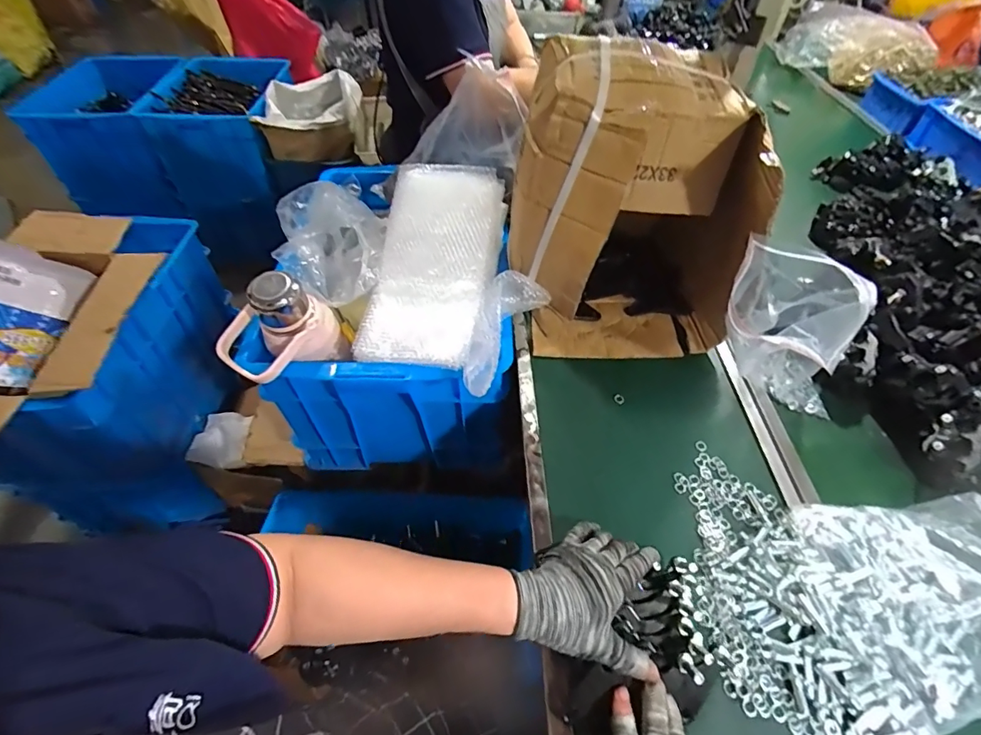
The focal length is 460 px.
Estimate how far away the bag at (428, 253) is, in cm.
64.3
